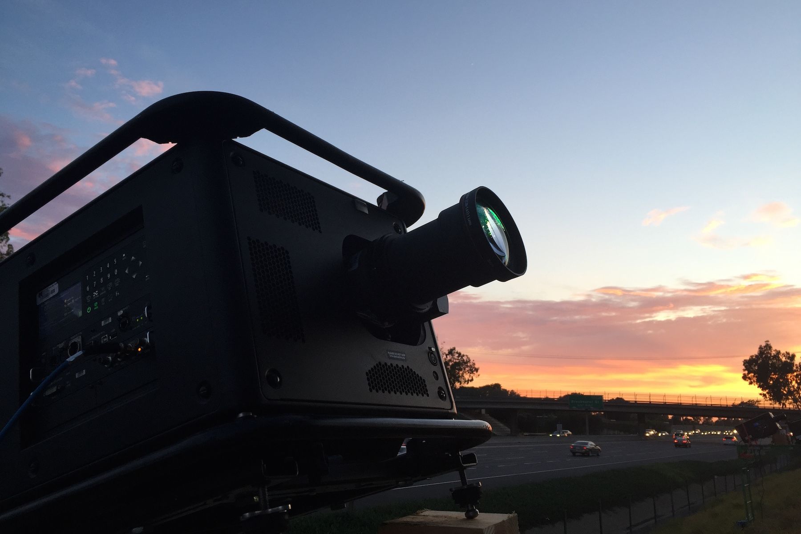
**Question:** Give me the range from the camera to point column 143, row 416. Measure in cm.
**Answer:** 115.3cm

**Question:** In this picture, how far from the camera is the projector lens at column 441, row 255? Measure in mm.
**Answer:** 1259mm

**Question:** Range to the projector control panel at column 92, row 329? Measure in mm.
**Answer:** 1298mm

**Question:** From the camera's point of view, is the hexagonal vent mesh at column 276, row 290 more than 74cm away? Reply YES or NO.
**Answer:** YES

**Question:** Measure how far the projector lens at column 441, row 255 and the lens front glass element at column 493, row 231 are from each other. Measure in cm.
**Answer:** 9.2cm

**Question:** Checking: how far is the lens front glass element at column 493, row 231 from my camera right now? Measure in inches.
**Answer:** 51.2in

